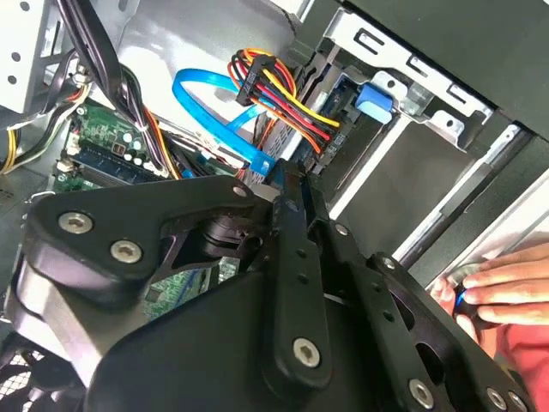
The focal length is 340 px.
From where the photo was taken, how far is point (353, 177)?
177mm

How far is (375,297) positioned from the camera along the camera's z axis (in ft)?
0.29

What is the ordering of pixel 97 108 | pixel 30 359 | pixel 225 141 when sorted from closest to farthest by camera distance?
pixel 225 141
pixel 97 108
pixel 30 359

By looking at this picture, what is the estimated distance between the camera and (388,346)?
7.2cm

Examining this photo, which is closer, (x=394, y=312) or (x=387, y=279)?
(x=394, y=312)

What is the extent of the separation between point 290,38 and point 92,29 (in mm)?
166

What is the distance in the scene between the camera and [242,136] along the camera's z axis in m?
0.32

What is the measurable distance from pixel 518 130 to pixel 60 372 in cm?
40.3

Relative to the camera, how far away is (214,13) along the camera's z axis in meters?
0.27

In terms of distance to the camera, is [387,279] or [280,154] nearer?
[387,279]

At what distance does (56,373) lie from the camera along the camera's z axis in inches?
12.45

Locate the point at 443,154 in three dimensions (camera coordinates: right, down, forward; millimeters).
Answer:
(102, -30, 203)

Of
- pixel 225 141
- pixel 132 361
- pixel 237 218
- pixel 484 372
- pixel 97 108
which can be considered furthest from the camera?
pixel 97 108

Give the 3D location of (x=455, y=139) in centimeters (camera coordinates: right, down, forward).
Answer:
(8.9, -3.1, 16.4)

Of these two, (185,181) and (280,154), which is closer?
(185,181)

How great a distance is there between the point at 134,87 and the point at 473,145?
20.6cm

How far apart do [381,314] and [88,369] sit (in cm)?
6.3

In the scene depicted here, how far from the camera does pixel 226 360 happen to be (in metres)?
0.06

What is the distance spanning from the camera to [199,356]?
60 millimetres

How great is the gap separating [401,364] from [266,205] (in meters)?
0.06

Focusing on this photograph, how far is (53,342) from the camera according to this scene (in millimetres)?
71

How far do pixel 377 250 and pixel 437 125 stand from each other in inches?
3.52

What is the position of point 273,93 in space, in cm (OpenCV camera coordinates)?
(0.0, -5.1, 15.8)
